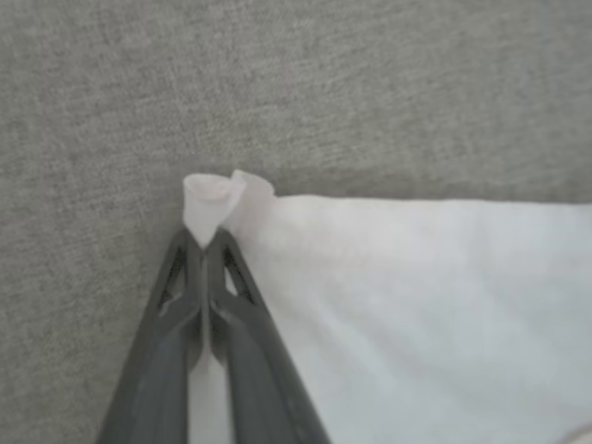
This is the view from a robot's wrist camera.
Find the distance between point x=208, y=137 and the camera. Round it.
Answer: Measured from the camera, point x=208, y=137 is 0.10 metres away.
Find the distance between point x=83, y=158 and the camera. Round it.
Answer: Measured from the camera, point x=83, y=158 is 0.09 metres away.
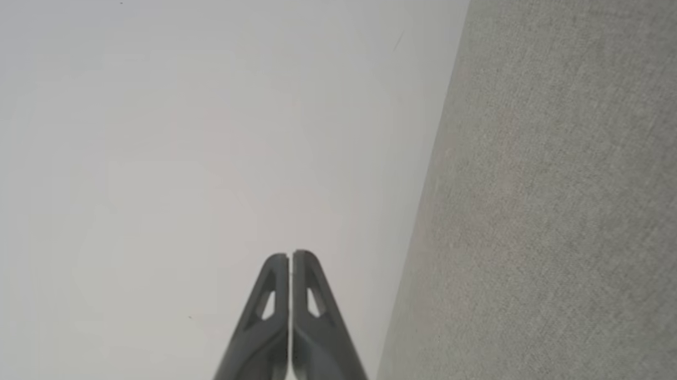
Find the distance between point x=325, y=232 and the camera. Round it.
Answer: Measured from the camera, point x=325, y=232 is 0.59 metres away.
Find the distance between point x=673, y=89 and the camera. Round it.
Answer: Measured from the camera, point x=673, y=89 is 0.16 metres away.
